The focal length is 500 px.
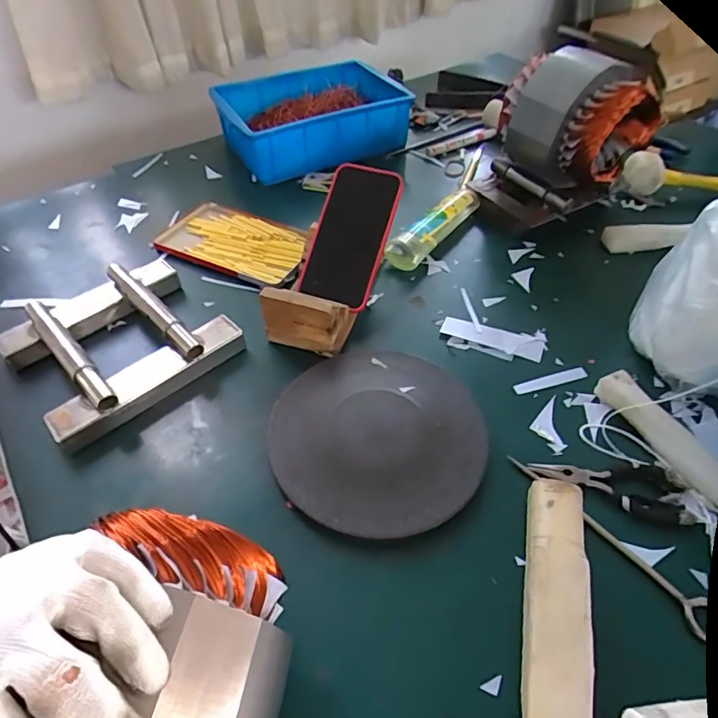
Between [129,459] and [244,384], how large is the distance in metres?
0.13

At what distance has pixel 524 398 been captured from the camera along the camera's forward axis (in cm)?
49.8

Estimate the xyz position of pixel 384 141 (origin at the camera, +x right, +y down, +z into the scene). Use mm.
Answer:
(41, -352, 805)

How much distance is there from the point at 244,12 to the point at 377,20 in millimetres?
292

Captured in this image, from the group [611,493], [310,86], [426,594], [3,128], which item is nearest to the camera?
[426,594]

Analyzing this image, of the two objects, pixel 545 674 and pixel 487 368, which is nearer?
pixel 545 674

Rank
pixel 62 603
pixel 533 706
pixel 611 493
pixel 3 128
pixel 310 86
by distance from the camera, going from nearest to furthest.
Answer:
pixel 62 603
pixel 533 706
pixel 611 493
pixel 310 86
pixel 3 128

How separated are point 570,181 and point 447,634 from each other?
58.0 cm

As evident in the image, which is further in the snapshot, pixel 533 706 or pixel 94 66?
pixel 94 66

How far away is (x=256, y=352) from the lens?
0.55m

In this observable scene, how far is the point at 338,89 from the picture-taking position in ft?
2.61

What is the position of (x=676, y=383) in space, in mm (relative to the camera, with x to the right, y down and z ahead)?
(317, 24, 496)

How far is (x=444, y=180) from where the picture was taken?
800mm

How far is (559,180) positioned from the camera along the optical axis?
671 millimetres

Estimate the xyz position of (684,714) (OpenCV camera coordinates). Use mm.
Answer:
(189, 207, 289)

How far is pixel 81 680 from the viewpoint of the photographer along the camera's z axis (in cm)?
18.3

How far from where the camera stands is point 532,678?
30.7 centimetres

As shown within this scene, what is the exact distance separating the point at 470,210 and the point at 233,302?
359 millimetres

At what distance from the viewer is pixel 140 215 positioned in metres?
0.70

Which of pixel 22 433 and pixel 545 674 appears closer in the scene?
pixel 545 674

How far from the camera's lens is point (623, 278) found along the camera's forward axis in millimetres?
620

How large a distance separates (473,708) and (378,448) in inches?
7.75

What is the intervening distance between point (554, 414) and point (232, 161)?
60.6cm
